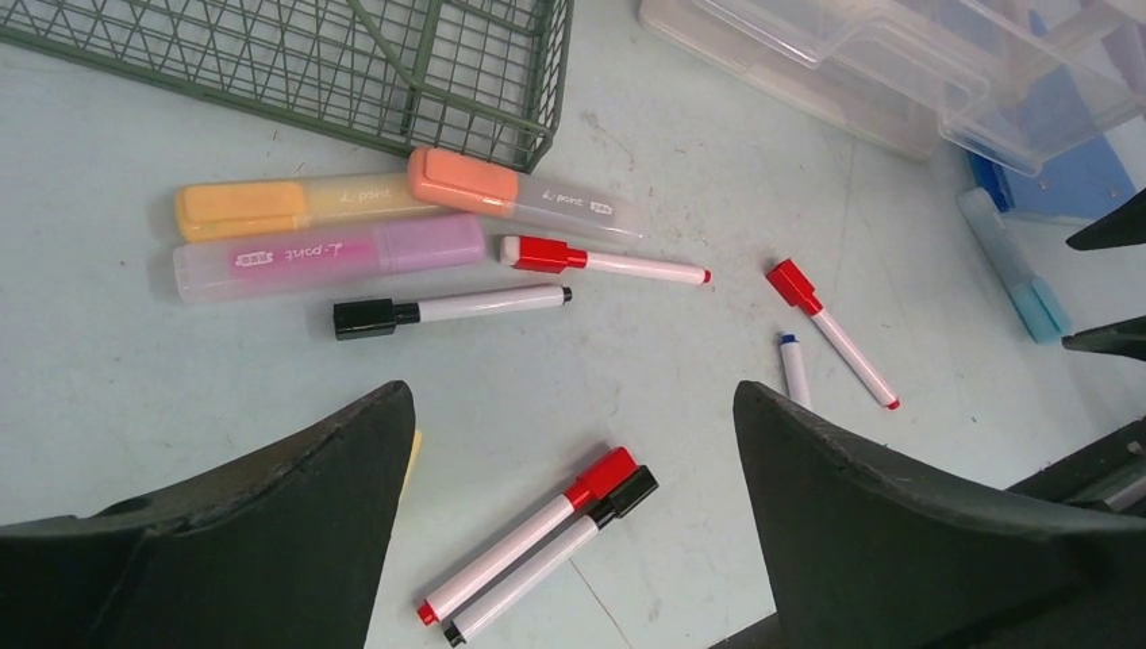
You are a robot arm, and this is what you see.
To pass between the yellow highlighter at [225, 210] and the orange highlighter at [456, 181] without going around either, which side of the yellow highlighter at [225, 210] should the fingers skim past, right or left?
right
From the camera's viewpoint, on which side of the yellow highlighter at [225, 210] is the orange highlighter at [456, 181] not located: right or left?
left
